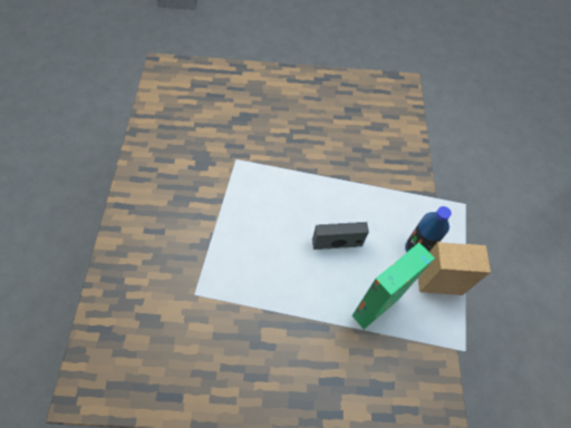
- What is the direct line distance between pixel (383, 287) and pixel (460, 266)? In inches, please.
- 9 inches.
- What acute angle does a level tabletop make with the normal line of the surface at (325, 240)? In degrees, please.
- 1°.
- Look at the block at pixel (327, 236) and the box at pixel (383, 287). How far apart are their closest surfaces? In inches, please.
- 4 inches.
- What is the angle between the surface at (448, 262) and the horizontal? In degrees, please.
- 0°.
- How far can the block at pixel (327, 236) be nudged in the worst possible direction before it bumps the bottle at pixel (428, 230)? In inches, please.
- 4 inches.
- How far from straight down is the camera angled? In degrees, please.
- 29°.
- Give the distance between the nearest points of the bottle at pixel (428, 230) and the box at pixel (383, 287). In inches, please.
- 4 inches.
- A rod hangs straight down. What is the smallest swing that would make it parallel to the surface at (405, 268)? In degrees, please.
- 90°.
